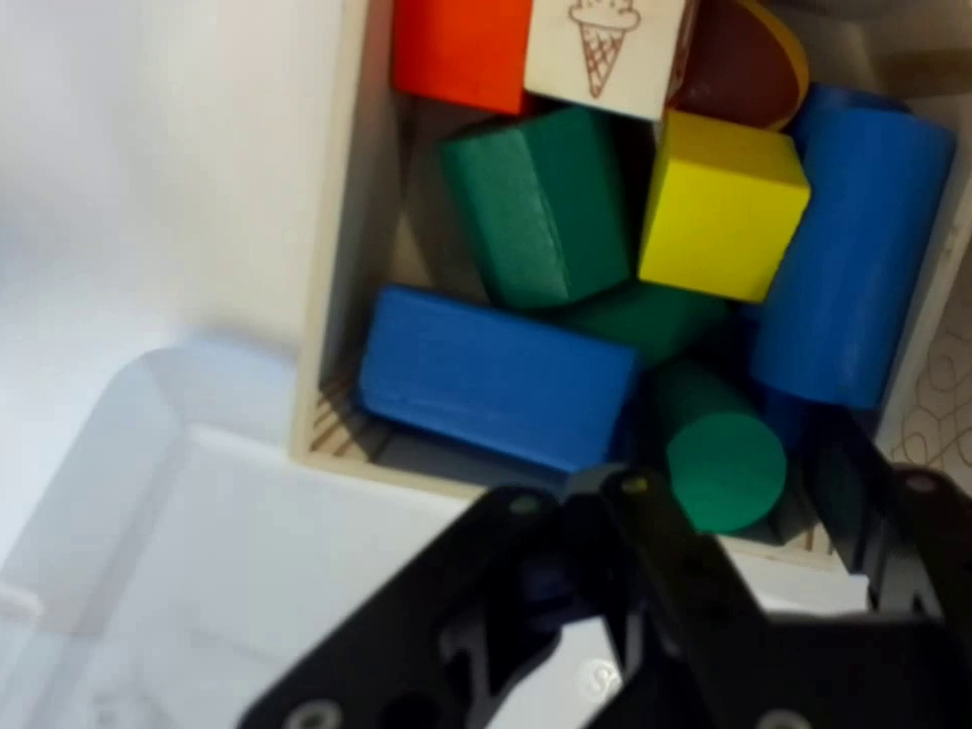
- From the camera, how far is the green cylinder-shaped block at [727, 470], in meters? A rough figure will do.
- About 0.16 meters
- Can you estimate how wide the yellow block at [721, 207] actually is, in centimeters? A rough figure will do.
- About 3 centimeters
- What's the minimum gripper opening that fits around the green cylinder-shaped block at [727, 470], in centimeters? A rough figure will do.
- About 2 centimeters
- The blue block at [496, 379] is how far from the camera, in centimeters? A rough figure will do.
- About 16 centimeters
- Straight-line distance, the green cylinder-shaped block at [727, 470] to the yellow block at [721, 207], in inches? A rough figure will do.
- About 2 inches
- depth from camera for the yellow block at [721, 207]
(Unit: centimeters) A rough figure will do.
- About 15 centimeters
